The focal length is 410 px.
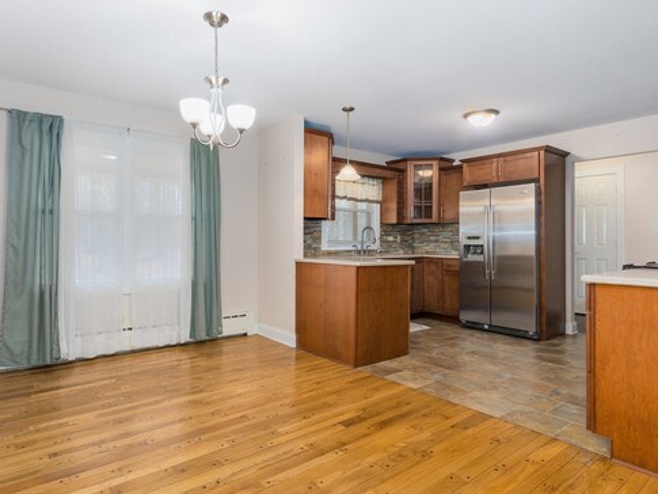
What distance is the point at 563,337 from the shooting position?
210 inches

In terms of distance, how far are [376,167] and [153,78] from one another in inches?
137

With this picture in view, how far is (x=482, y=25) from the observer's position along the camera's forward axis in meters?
2.70

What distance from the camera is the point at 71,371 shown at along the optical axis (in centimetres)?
348

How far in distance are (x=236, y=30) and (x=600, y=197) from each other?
21.3 ft

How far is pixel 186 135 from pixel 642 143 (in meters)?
4.98

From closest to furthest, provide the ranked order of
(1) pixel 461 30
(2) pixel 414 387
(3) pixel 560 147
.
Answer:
(1) pixel 461 30
(2) pixel 414 387
(3) pixel 560 147

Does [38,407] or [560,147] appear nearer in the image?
[38,407]

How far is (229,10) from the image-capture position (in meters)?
2.41

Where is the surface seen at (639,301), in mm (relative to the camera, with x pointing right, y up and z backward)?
(1525, -271, -2184)

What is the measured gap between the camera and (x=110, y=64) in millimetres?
3099

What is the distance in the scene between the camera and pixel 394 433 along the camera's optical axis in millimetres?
2524

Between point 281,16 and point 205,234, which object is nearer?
point 281,16

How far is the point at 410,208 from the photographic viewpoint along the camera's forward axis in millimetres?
6383

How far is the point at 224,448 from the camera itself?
7.41 feet

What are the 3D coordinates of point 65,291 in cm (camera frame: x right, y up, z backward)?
(-243, -41, -363)

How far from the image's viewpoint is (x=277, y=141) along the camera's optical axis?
474 centimetres

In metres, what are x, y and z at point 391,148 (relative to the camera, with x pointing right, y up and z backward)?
(0.90, 1.45, -6.18)

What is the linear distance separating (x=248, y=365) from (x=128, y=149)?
2.45m

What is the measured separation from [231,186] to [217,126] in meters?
2.14

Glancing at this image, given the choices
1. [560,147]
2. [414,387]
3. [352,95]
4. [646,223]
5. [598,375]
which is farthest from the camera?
[646,223]

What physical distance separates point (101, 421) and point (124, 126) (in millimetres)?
2811

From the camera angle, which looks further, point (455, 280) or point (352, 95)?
point (455, 280)
